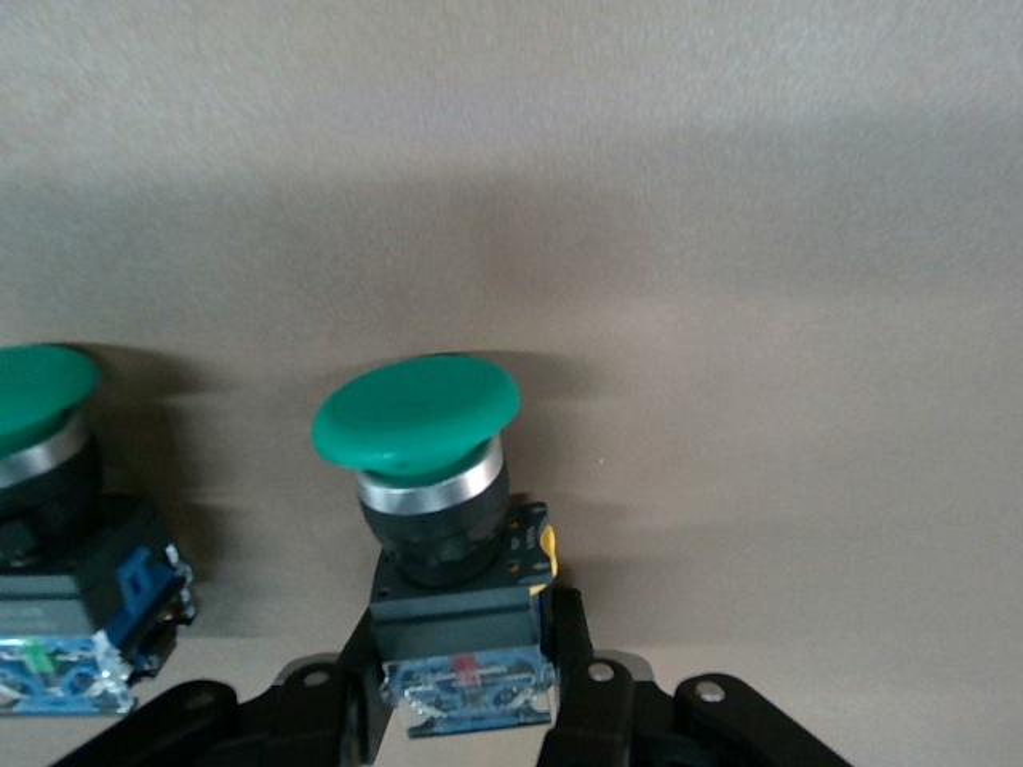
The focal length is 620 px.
<question>Planning a pinch grasp on the green-capped button located at x=409, y=419: how wide is it? Report lengths in centimeters.</question>
<answer>3.8</answer>
<question>Along the viewing direction, how far away is the green-capped button located at x=409, y=419? Report lengths in centimeters.</question>
<answer>11.3</answer>
